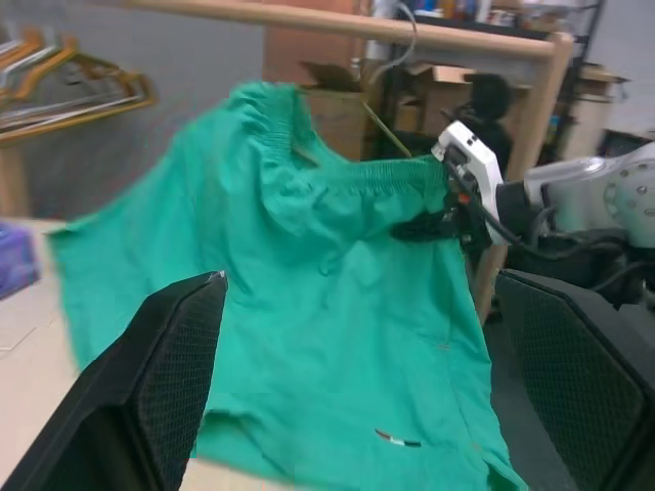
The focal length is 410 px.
> Give me the depth of point (393,355). Answer in centimeters. Just the number.
35.3
> Which object, point (272,207) or point (629,232), has more distance to the camera?
point (272,207)
> Now determine: the shorts located at (338,308) or point (79,60), which is farther from the camera?
point (79,60)
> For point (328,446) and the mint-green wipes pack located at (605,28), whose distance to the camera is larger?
mint-green wipes pack not found
